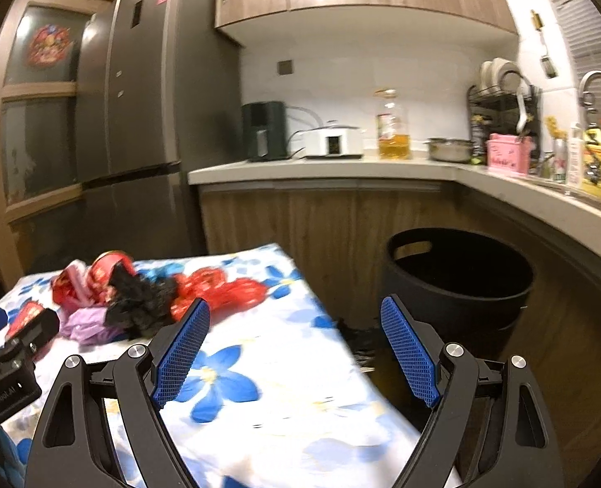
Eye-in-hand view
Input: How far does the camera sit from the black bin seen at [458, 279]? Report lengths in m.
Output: 0.379 meters
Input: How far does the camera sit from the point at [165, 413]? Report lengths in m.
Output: 0.163 meters
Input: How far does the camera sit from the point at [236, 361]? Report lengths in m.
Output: 0.240 meters
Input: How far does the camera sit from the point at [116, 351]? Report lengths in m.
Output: 0.219 meters
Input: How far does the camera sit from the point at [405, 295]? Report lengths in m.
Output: 0.247 meters
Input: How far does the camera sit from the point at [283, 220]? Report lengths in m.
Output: 0.901 meters
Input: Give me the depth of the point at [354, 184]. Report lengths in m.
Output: 0.805 meters
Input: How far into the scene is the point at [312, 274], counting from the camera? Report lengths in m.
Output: 0.956 meters
